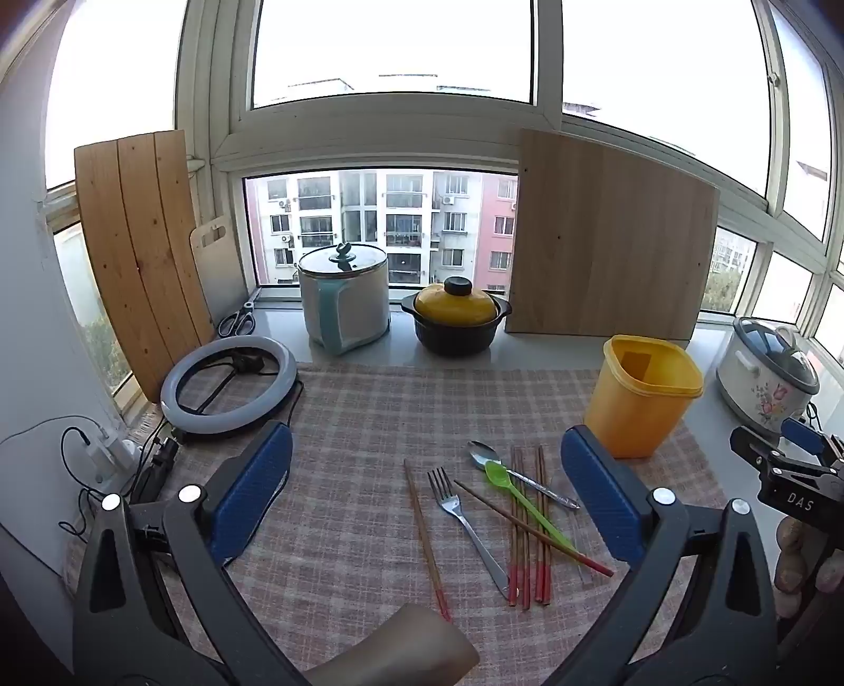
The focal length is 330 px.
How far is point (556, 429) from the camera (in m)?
0.43
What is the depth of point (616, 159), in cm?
49.6
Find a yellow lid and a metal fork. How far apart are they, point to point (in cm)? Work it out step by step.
Yellow lid: pixel (452, 303), depth ≈ 55.0 cm
Metal fork: pixel (441, 487), depth ≈ 35.2 cm
Difference across the image ≈ 23.3 cm
Depth difference = 55.0 − 35.2 = 19.8 cm
Straight-line distance = √(difference across the image² + depth difference²) = √(23.3² + 19.8²) = 30.6 cm
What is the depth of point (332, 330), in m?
0.51
